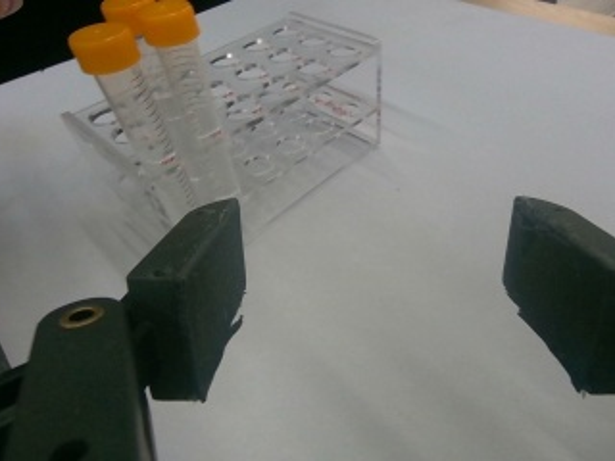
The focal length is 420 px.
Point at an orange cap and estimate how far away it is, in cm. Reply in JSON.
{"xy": [100, 43], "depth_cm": 14.0}
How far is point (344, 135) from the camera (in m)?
0.295
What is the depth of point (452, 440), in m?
0.160
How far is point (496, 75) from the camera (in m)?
0.345
